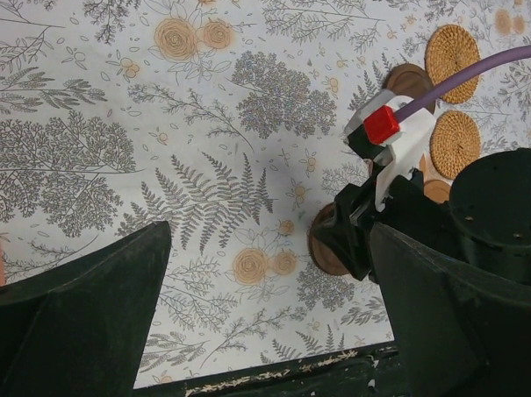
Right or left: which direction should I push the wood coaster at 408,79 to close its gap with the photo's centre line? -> left
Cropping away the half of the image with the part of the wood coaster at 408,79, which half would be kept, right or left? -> left
